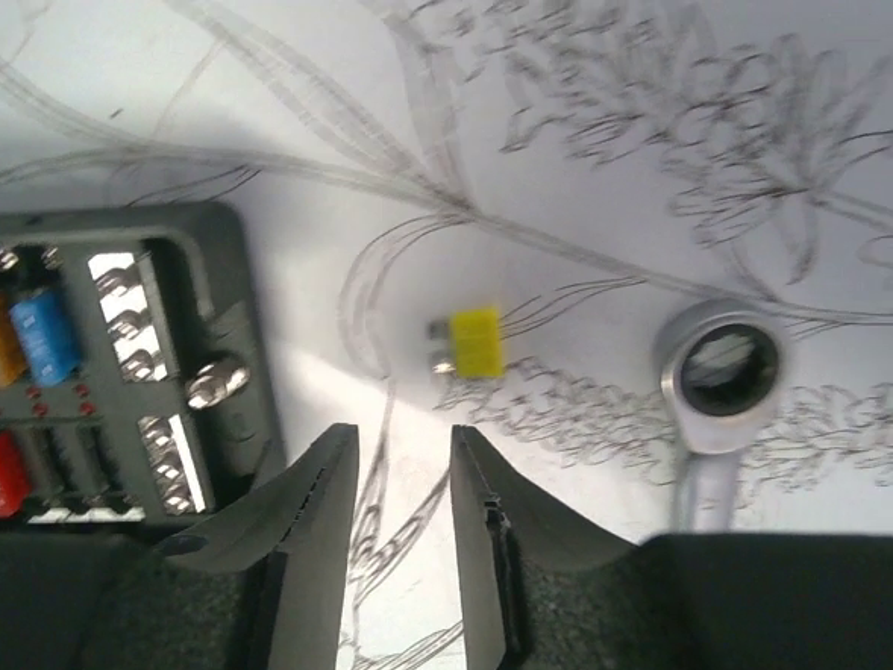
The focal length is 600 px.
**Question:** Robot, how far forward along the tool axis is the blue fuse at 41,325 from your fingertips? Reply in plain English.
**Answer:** Around 0.008 m to go.

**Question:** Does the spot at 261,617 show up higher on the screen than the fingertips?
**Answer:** No.

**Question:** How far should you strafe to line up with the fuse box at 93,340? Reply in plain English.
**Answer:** 0.068 m left, approximately.

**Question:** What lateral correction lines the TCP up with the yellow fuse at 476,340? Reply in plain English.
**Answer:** About 0.022 m right, I think.

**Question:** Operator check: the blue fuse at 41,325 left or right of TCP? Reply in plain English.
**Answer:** Left, as far as I can tell.

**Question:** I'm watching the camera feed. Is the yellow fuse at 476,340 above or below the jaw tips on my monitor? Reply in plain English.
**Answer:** The yellow fuse at 476,340 appears above the jaw tips in the picture.

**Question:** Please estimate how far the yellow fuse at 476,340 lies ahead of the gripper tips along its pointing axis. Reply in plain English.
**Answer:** 0.025 m ahead.

